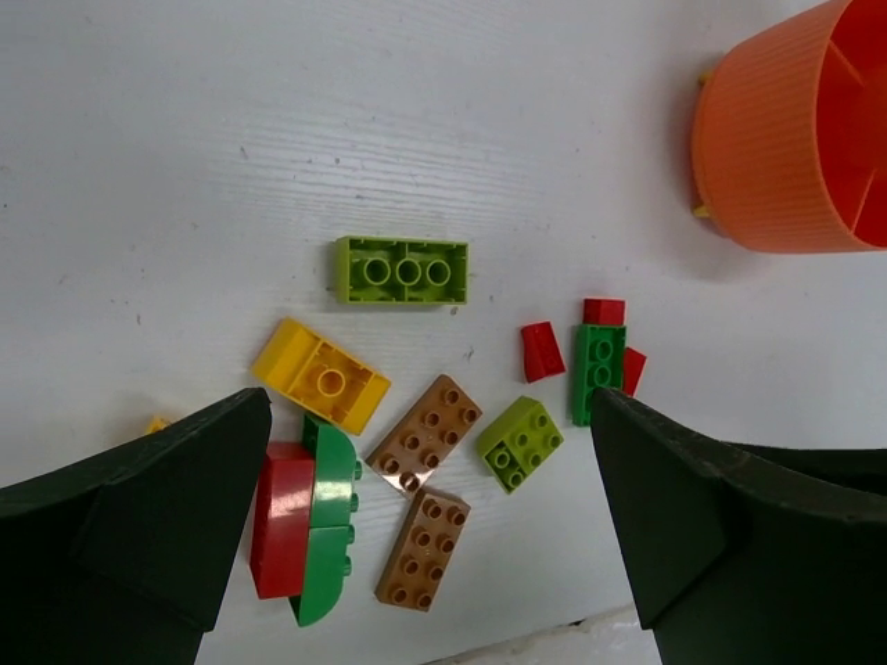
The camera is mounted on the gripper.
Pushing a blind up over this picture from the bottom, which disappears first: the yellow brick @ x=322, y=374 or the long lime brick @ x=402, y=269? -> The yellow brick
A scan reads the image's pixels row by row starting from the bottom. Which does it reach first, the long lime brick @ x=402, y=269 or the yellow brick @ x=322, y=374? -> The yellow brick
